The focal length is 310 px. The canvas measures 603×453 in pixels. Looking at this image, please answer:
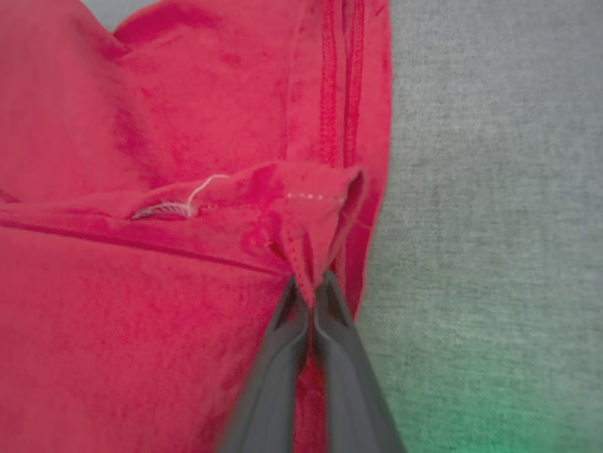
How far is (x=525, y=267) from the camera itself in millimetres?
90

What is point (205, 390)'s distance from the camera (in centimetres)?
9.8

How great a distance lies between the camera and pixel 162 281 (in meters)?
0.110

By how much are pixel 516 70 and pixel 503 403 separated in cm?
11.7

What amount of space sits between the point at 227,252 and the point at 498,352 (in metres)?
0.087

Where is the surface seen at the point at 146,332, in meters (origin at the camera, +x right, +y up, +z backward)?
(-0.053, -0.036, -0.106)

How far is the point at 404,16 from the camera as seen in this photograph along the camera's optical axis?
14.1 cm

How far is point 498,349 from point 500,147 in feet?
0.219

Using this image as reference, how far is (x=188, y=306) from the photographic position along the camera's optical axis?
105 millimetres

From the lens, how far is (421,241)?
0.329 feet

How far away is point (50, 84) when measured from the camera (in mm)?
151

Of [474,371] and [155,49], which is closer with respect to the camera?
[474,371]

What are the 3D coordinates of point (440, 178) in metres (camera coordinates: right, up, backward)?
(0.048, 0.016, -0.107)

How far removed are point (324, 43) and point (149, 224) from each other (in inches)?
4.02

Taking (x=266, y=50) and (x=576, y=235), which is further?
(x=266, y=50)

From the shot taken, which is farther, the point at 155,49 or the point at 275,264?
the point at 155,49

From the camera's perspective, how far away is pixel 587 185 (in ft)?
0.311

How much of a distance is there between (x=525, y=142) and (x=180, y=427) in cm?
14.7

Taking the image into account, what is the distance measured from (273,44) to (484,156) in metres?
0.099

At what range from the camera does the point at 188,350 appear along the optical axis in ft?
0.332

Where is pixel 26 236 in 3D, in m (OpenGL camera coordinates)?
(-0.114, -0.004, -0.126)
